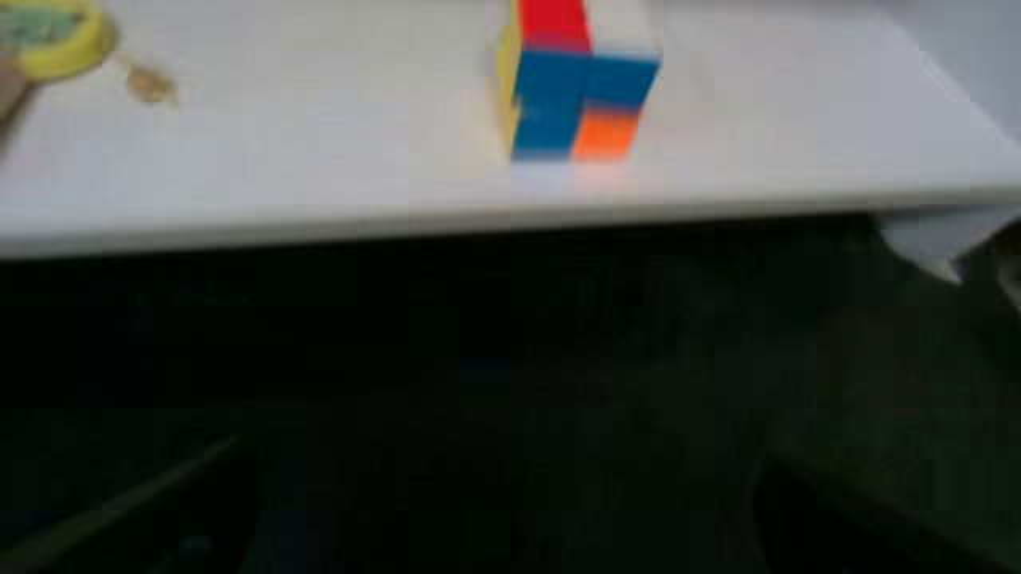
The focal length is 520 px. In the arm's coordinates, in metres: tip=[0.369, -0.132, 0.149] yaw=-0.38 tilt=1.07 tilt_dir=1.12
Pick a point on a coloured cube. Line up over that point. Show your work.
Coloured cube: pixel (576, 80)
Where the gripper would land: (463, 544)
Gap right in the picture ≈ 0.025 m
Gap up in the picture ≈ 0.148 m
Picture right, in the arm's axes = (cos(yaw), sin(yaw)) = (cos(-0.38), sin(-0.38)) = (0.929, -0.371)
Picture up, in the arm's axes = (-sin(yaw), cos(yaw)) = (0.371, 0.929)
Move = gap right * picture right + gap up * picture up = 0.025 * (0.929, -0.371) + 0.148 * (0.371, 0.929) = (0.078, 0.128) m
Goal = tip + move = (0.369, -0.132) + (0.078, 0.128) = (0.447, -0.004) m
Length of the move = sqrt(0.078^2 + 0.128^2) = 0.150 m
Lined up to begin with (within 0.02 m)? 0.150 >= 0.02, so no
